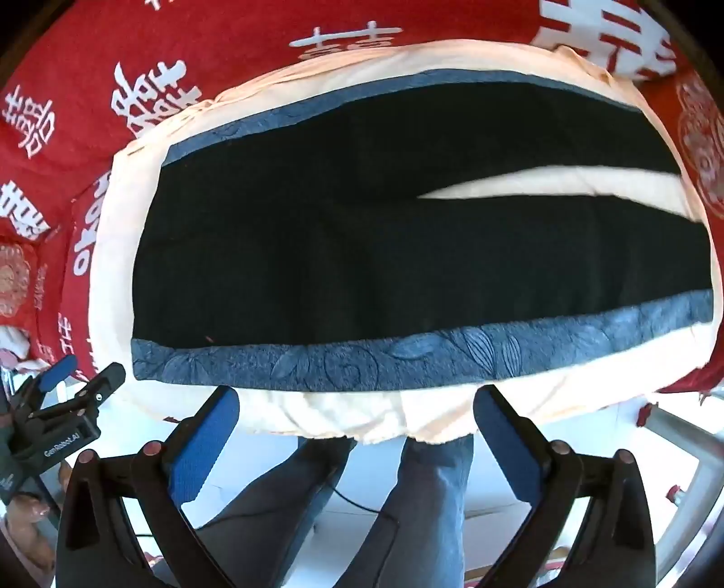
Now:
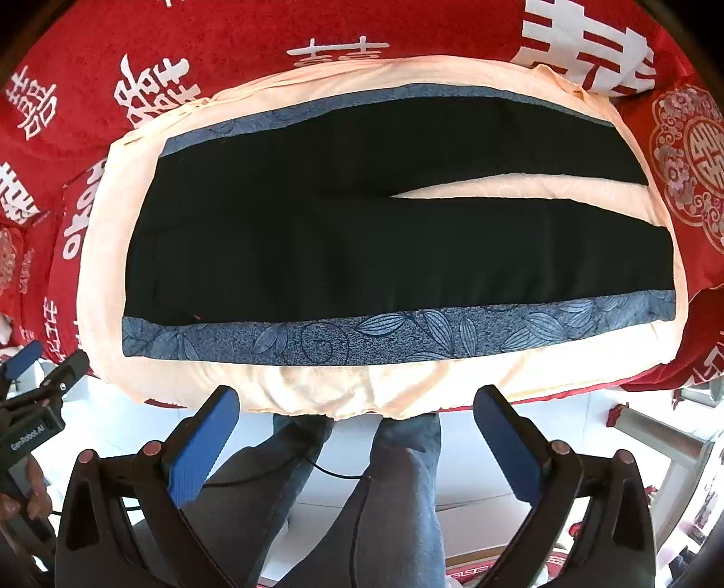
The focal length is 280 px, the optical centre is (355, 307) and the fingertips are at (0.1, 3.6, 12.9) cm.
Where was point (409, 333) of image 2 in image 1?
[447, 355]
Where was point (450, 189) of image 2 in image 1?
[486, 186]
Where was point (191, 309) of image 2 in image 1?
[202, 330]
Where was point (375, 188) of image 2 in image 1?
[399, 188]
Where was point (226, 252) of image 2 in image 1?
[237, 267]
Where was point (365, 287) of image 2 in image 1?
[396, 304]
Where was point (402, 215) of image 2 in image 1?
[433, 219]
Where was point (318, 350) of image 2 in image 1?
[344, 375]
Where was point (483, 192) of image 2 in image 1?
[521, 189]
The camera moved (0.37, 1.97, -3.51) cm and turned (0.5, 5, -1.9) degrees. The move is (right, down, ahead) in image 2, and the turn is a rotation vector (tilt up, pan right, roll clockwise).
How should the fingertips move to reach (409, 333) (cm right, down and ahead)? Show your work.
Match in image 1: (447, 355)
Lens distortion: too large to triangulate
Depth ≈ 26.8 cm
Right of the camera = (x - centre x) * depth / focal length = (409 - 355) * 26.8 / 280 = 5.2 cm
Down from the camera = (y - centre y) * depth / focal length = (333 - 307) * 26.8 / 280 = 2.5 cm
From the fingertips = (right, down, depth) - fingertips = (5.2, 2.5, 26.8) - (0.1, 3.6, 12.9) = (5.1, -1.1, 13.9) cm
Would closing now pinch that exact spot? no
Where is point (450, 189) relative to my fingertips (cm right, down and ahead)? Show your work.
Match in image 1: (486, 186)
Lens distortion: too large to triangulate
Depth ≈ 27.5 cm
Right of the camera ≈ 10.5 cm
Down from the camera ≈ -13.0 cm
From the fingertips = (right, down, depth) - fingertips = (10.5, -13.0, 27.5) - (0.1, 3.6, 12.9) = (10.4, -16.6, 14.6) cm
Would closing now pinch that exact spot? no
